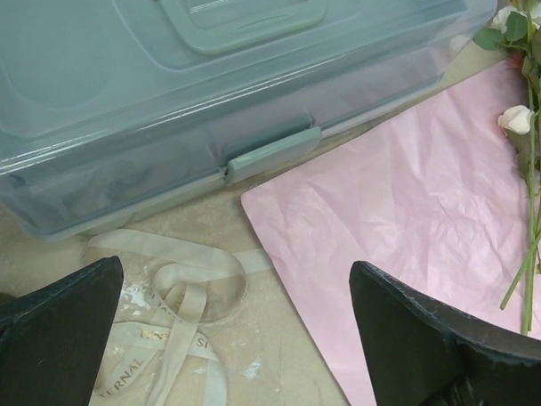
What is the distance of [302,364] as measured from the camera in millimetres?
422

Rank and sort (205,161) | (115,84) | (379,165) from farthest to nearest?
(379,165), (205,161), (115,84)

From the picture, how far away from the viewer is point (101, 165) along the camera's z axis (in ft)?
0.804

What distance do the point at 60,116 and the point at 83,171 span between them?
0.038 metres

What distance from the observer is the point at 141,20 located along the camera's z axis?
0.245 m

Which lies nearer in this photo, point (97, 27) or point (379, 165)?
point (97, 27)

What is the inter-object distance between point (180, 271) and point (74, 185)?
0.184 meters

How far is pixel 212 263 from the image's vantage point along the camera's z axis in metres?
0.418

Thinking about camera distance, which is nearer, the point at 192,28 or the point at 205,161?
the point at 192,28

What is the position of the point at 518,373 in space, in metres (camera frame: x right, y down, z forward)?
(0.036, 0.025, 0.057)

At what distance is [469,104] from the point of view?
1.791ft

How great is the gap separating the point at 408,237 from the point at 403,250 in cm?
1.9

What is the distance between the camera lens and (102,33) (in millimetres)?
238

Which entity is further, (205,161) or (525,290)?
(525,290)

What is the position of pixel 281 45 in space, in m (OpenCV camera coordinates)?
(0.007, -0.108, 0.264)

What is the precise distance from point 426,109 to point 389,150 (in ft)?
0.288

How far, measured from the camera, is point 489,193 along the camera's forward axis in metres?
0.516

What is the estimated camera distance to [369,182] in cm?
48.6

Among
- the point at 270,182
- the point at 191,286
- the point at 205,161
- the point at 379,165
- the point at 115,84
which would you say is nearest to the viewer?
the point at 115,84

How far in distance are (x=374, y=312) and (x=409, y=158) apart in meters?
0.423

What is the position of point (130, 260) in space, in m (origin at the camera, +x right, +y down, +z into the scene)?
(-0.152, 0.062, 0.409)

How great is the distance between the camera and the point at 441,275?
0.478 meters

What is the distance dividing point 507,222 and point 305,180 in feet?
0.909
